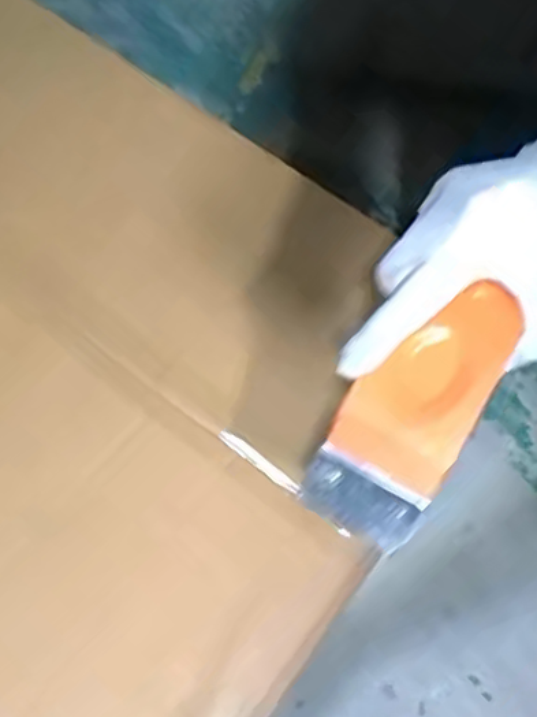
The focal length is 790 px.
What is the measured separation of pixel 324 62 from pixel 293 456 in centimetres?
76.9

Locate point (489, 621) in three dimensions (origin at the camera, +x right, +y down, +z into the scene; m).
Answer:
(0.247, 0.294, 0.885)

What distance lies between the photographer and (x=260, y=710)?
1.441ft

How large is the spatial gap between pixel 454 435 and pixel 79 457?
0.245m

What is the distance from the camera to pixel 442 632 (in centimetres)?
87.7

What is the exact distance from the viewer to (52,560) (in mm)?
458

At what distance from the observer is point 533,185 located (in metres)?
0.368

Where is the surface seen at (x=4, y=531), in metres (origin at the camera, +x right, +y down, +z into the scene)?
(-0.160, 0.105, 0.467)

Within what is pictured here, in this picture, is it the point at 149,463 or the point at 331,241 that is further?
the point at 331,241

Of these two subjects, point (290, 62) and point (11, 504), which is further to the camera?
point (290, 62)

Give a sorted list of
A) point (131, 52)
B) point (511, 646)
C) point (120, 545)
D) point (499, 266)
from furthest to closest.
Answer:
point (131, 52) → point (511, 646) → point (120, 545) → point (499, 266)

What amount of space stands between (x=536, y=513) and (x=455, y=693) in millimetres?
232

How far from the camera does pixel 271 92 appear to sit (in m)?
1.138

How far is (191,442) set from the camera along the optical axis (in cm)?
51.1

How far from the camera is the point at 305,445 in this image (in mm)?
518

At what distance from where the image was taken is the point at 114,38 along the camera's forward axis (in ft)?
4.120

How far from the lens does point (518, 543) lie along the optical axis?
36.59 inches

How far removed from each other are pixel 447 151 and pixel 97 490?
33.18 inches

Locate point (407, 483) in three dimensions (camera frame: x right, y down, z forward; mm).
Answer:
(64, 57, 364)

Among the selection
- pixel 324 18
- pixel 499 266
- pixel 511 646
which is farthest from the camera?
pixel 324 18

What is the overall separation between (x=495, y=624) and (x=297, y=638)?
0.501 meters

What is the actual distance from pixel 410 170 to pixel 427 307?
0.841 metres

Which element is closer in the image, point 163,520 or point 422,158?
point 163,520
